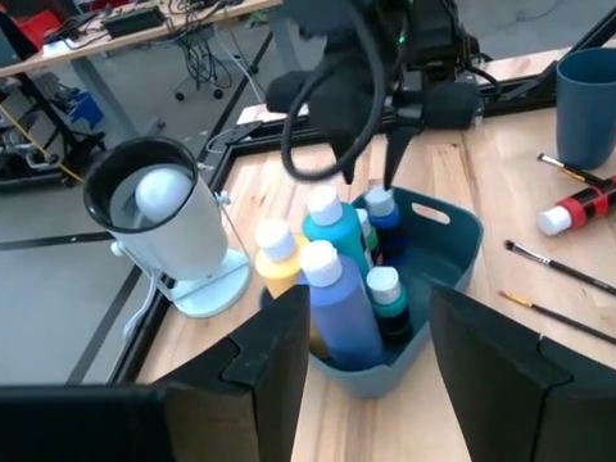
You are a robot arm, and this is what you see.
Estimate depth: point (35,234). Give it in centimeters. 253.5 cm.
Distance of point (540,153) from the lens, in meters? 0.532 m.
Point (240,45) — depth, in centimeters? 364.1 cm.
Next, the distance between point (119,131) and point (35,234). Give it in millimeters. 839 mm.
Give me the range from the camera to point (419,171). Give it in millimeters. 588 mm.
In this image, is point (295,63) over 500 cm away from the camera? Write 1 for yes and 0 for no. 0
